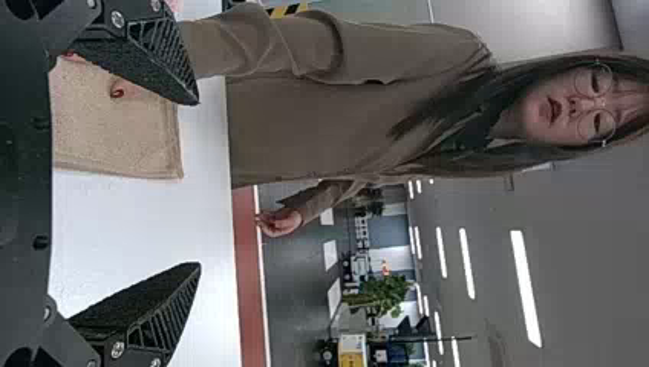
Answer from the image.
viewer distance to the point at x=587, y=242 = 2.56 m
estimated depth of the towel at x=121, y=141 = 0.37 m
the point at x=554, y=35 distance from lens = 2.07 m
